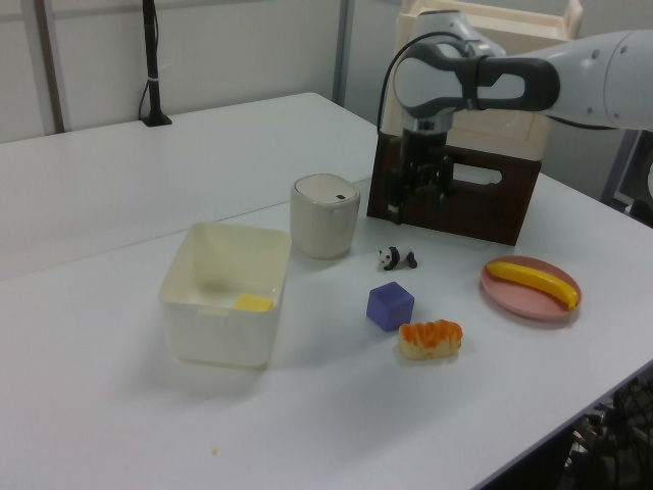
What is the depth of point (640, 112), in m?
0.671
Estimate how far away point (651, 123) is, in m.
0.675
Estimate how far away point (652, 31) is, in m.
0.677
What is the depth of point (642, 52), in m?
0.658
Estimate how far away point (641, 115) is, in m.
0.674
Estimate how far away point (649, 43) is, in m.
0.658
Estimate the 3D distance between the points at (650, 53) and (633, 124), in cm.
7.8
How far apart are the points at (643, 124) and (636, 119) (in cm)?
0.9
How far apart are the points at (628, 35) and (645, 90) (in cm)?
7.7
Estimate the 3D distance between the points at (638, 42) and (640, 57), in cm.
2.3
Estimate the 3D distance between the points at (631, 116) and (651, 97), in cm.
3.6
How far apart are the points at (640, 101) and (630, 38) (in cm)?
7.5
